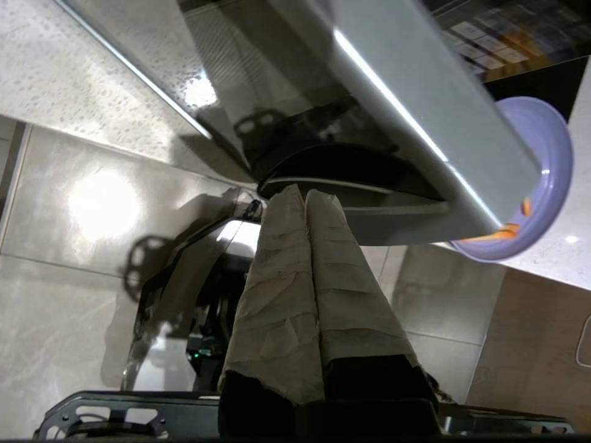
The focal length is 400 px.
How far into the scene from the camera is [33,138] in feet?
3.280

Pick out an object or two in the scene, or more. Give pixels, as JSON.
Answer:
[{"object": "plate", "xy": [547, 159]}]

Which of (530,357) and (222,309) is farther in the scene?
(530,357)

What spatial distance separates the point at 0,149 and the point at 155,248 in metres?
0.459

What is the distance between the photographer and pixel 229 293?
1.066m

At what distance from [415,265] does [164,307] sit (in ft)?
3.273

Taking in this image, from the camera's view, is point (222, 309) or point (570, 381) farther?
point (570, 381)

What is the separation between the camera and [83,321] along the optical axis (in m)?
1.098

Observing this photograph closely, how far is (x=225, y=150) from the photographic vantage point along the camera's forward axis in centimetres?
38.5

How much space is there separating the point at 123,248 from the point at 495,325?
1.525 m

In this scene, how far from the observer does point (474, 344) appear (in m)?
1.734

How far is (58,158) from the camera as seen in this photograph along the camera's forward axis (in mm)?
1029

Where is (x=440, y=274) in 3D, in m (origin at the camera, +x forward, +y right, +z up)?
(1.631, 0.564, -0.208)

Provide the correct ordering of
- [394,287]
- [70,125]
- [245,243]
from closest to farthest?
1. [70,125]
2. [245,243]
3. [394,287]

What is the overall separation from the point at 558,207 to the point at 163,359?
864 millimetres

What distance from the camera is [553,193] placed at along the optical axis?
1.740 ft

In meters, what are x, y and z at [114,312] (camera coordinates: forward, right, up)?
(1.127, -0.531, -0.264)

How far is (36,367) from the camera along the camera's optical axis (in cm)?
106.6
